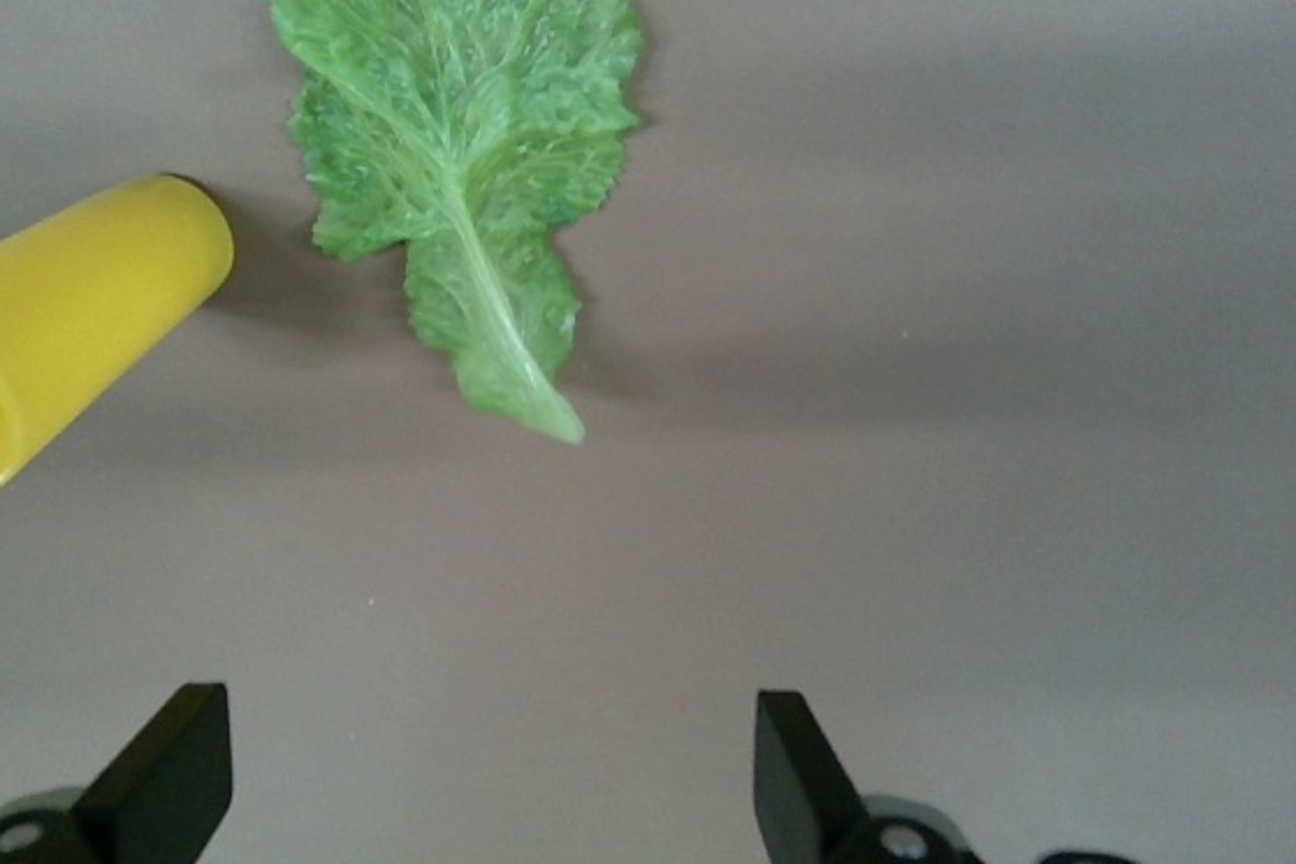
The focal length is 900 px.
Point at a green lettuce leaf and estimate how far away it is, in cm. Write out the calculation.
Pixel: (469, 45)
Edges: (291, 130), (611, 185)
Apparent size = sqrt((611 - 291)^2 + (185 - 130)^2) = 325 px
Physical size: about 10.9 cm
Distance from the camera = focal length * physical size / apparent size = 900 * 10.9 / 325 = 30.2 cm
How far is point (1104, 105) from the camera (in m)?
0.288
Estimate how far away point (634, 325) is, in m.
0.329
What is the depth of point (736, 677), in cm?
39.8
